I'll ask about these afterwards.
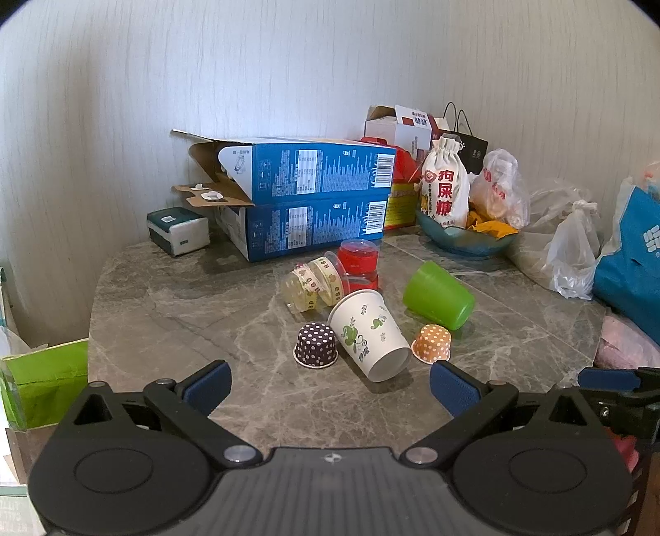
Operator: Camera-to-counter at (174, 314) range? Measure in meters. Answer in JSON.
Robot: {"estimate_m": 0.387}
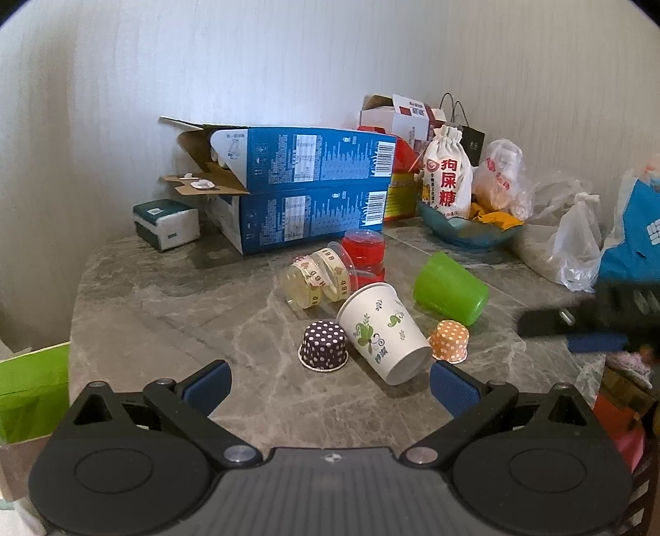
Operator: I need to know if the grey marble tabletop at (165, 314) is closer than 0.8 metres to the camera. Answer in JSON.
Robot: {"estimate": true}
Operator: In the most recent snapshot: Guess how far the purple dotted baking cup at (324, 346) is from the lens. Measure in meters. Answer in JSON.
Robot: {"estimate_m": 0.281}
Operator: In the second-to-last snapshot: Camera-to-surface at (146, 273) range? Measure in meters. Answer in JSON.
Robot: {"estimate_m": 0.480}
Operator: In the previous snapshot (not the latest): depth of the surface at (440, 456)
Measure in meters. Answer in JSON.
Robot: {"estimate_m": 0.057}
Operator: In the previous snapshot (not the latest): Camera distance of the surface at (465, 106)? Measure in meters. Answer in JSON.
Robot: {"estimate_m": 0.901}
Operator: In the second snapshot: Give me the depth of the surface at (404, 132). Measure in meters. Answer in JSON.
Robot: {"estimate_m": 0.747}
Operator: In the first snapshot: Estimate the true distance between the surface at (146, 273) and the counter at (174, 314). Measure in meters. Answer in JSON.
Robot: {"estimate_m": 0.157}
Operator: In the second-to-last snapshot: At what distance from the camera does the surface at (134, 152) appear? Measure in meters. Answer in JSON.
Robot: {"estimate_m": 0.512}
